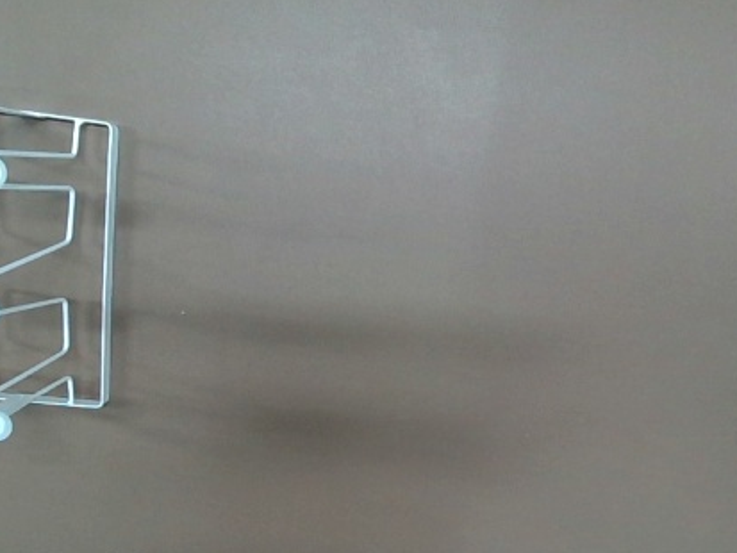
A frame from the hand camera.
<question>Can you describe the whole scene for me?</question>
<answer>A plain brownish-grey surface fills most of the view. Part of a pale wire frame with rounded whitish pieces pokes in from the left, and soft dark shadows stretch across the surface.</answer>
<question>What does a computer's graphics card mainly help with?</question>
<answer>Rendering images and video</answer>
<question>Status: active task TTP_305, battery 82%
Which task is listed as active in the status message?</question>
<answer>TTP_305</answer>
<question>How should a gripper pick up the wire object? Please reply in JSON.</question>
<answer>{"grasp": "close the fingers around the straight outer wire", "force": "gentle", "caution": "avoid snagging the bent inner wires"}</answer>
<question>What's the distance between the surface at 534,86 and the surface at 223,122?</question>
<answer>24.0 centimeters.</answer>
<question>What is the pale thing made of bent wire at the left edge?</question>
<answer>It looks like a wire rack, perhaps for dishes, only partly in view.</answer>
<question>What's the length of the vector from the surface at 596,445 to the rack @ 102,268?</question>
<answer>43.2 centimeters.</answer>
<question>What's the distance to the surface at 596,445 from the camera position?</question>
<answer>57.5 centimeters.</answer>
<question>At what distance from the camera does the rack @ 102,268 appear?</question>
<answer>55.7 centimeters.</answer>
